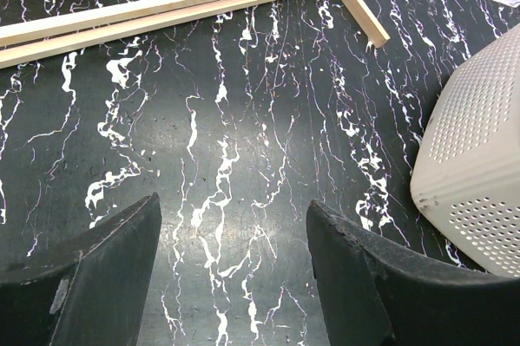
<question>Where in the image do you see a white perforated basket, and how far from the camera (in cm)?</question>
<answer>[477, 150], 37.8 cm</answer>
